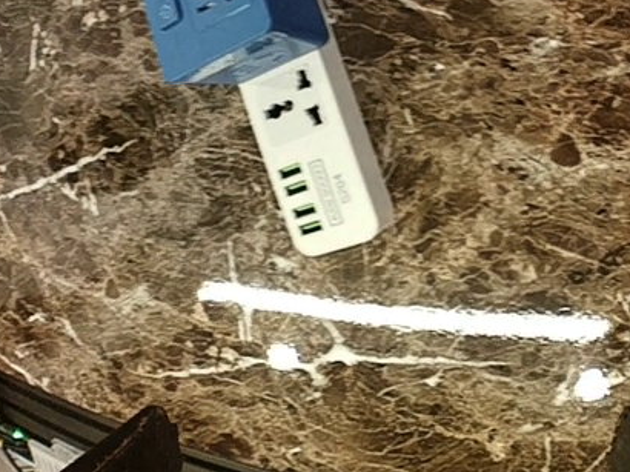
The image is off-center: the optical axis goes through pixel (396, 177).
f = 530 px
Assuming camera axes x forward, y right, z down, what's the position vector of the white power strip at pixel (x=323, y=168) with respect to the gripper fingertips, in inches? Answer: (6.7, -1.4, -2.2)
